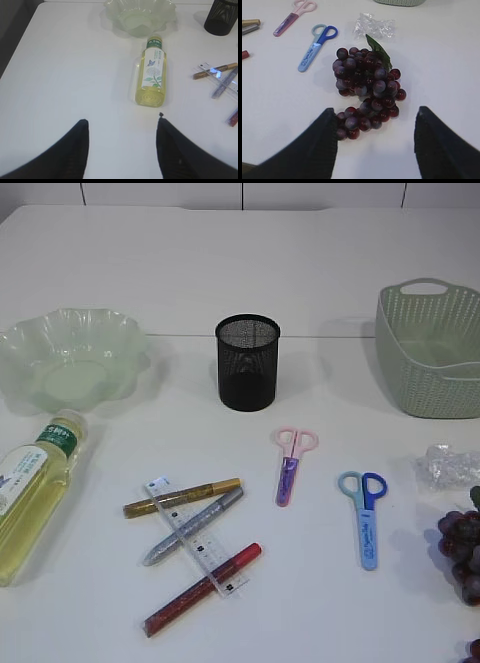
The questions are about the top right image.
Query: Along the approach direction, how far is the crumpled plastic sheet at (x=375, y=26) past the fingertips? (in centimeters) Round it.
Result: about 38 cm
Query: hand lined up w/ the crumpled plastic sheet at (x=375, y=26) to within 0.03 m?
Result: no
